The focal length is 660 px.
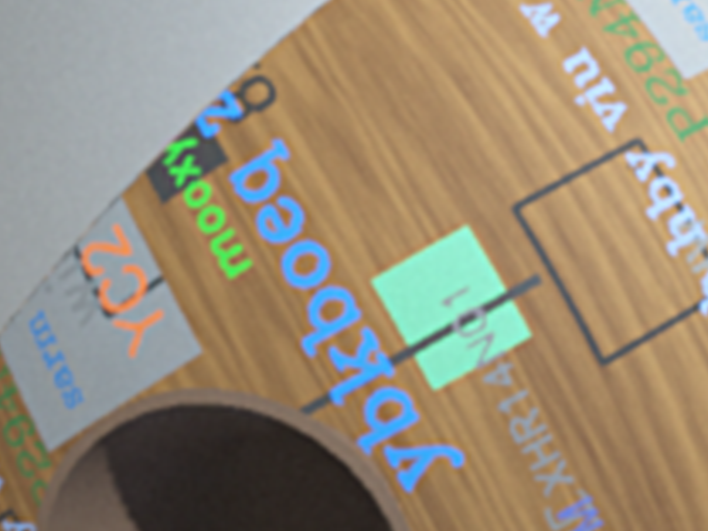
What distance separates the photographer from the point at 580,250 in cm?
20.3

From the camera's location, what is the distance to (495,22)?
0.718 feet

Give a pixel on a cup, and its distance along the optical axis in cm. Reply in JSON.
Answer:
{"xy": [216, 498], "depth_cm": 20.3}

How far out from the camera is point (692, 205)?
20.0 centimetres

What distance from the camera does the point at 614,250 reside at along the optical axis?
20.2cm

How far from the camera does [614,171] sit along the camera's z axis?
20.6cm

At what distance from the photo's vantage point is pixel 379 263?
0.211 meters
